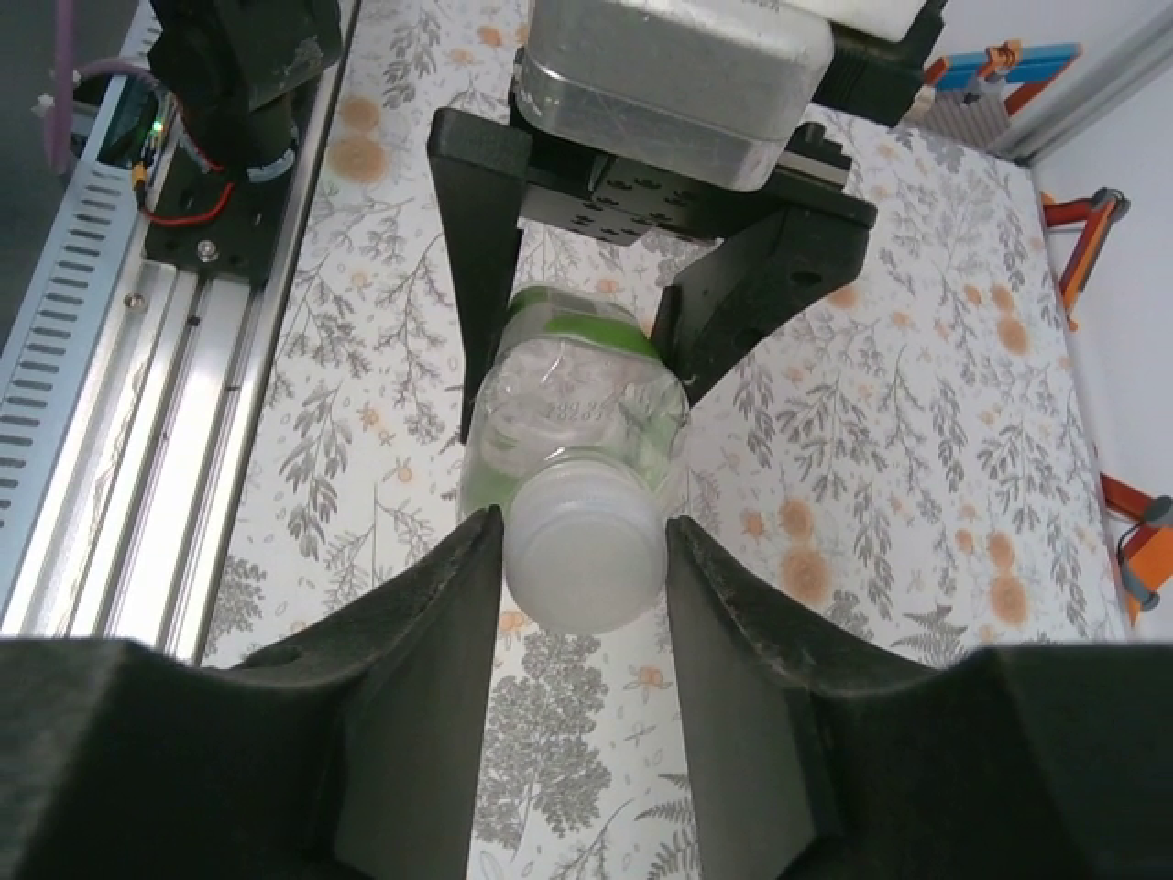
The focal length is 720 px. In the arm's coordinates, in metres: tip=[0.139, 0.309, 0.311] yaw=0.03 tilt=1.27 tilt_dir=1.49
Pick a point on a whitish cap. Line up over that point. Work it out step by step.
Whitish cap: pixel (578, 547)
Going straight down, the gripper lands at: (581, 529)
Gap right in the image ≈ -0.003 m
Gap up in the image ≈ -0.006 m
Image right, in the arm's axes = (cos(yaw), sin(yaw)) = (cos(0.03), sin(0.03)) = (1.000, 0.030)
Image up, in the arm's axes = (-sin(yaw), cos(yaw)) = (-0.030, 1.000)
Move = gap right * image right + gap up * image up = -0.003 * (1.000, 0.030) + (-0.006) * (-0.030, 1.000) = (-0.003, -0.006) m
Target = tip + move = (0.139, 0.309) + (-0.003, -0.006) = (0.136, 0.303) m
Distance to move = sqrt((-0.003)^2 + (-0.006)^2) = 0.007 m
Lined up to begin with (within 0.02 m)? 0.007 < 0.02, so yes
